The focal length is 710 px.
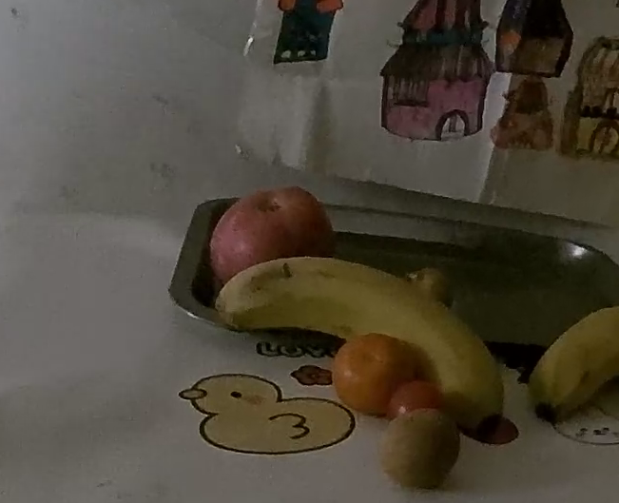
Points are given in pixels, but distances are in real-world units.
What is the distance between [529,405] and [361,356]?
89mm

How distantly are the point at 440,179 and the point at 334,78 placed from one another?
0.356ft

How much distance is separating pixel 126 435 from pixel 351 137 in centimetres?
30.7

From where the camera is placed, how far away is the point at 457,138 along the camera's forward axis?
51.9cm

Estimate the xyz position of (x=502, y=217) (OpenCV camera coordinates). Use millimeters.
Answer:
(148, -29, 544)

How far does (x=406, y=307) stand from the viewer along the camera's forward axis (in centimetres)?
31.2

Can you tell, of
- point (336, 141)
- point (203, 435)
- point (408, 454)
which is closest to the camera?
point (408, 454)

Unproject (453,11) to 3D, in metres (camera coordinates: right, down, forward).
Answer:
(0.095, -0.178, 0.495)

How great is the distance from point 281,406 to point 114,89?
0.305 metres

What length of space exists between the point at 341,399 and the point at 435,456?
2.40 inches

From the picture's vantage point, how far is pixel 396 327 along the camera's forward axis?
309 millimetres

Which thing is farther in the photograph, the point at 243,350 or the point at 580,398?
the point at 243,350

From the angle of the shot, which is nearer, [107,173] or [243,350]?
[243,350]

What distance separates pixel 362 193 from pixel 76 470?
1.108 feet

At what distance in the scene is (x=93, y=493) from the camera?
0.230m

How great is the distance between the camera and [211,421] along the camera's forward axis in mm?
279

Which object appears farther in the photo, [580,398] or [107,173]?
[107,173]

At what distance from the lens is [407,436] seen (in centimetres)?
24.2

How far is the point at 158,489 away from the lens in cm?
23.6

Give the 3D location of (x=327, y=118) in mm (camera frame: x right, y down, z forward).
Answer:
(10, -96, 509)

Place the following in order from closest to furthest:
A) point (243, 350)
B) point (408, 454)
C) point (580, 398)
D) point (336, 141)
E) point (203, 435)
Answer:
point (408, 454) → point (203, 435) → point (580, 398) → point (243, 350) → point (336, 141)

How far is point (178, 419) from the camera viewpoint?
0.914ft

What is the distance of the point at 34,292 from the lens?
38.5 cm
